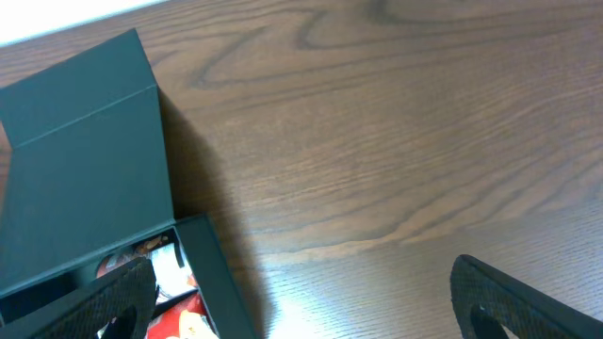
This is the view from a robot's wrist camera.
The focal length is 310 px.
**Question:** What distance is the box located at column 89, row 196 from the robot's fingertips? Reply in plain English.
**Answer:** From the end effector fingertips to the box located at column 89, row 196 it is 32.1 centimeters.

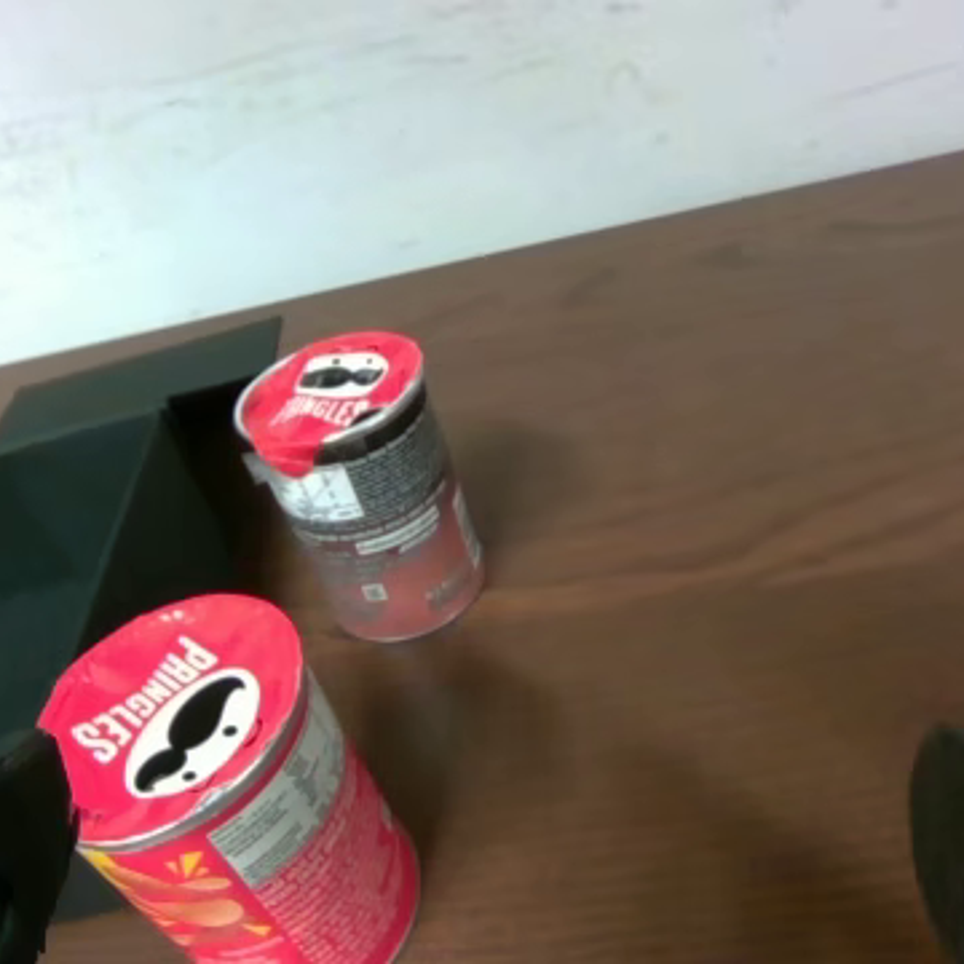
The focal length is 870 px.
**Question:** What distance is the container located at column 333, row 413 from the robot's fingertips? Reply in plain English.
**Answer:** From the end effector fingertips to the container located at column 333, row 413 it is 21.0 centimeters.

